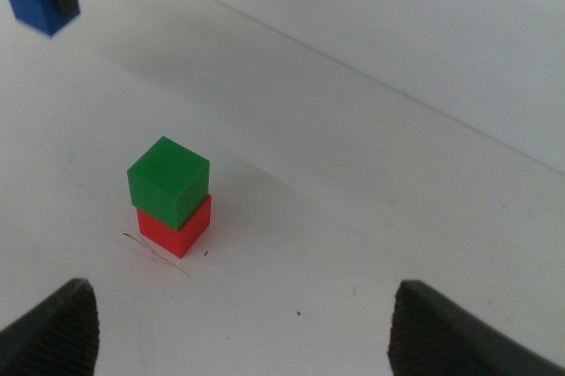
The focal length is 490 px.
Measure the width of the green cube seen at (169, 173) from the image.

Probably around 7.0 centimetres.

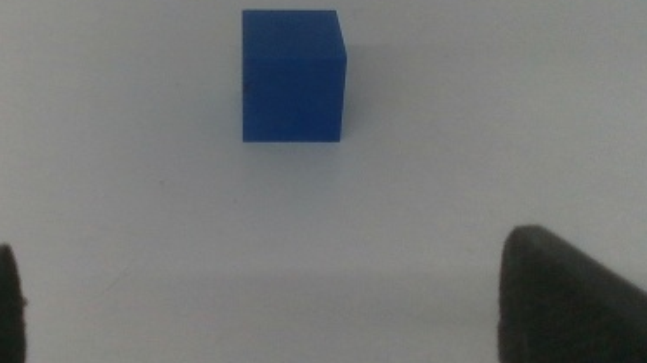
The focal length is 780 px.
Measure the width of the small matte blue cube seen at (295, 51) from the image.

Probably around 4.8 centimetres.

